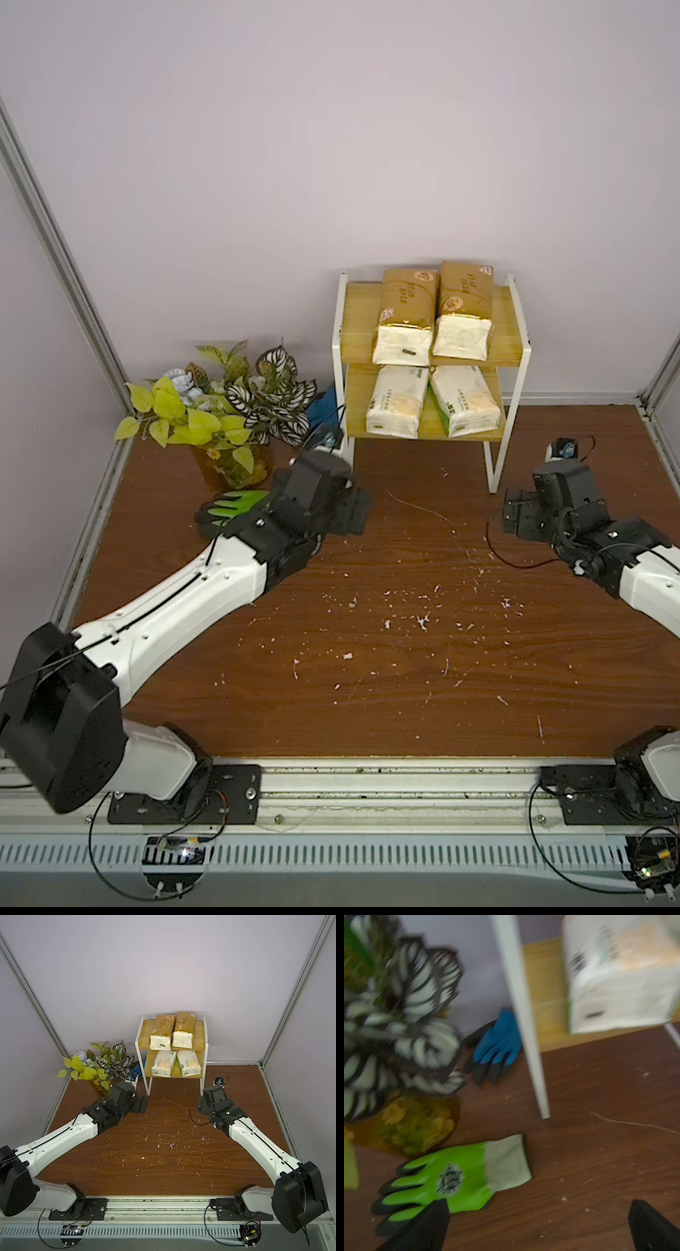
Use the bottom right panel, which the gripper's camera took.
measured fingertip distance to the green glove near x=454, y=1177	0.228 meters
